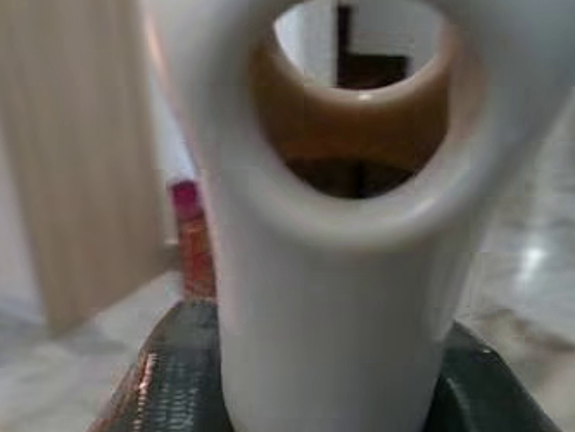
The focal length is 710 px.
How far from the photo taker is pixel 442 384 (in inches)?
2.86

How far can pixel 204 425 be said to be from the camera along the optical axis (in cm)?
6.4

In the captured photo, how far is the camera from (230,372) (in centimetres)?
6.5

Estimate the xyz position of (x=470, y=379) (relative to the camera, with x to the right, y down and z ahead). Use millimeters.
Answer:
(19, 17, 72)

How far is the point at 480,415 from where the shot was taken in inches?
2.68

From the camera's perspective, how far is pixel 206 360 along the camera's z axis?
0.071 m

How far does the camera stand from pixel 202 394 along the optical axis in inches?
2.64

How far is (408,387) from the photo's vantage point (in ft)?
0.204

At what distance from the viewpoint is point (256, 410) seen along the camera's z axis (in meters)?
0.064

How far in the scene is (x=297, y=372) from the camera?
6.0cm
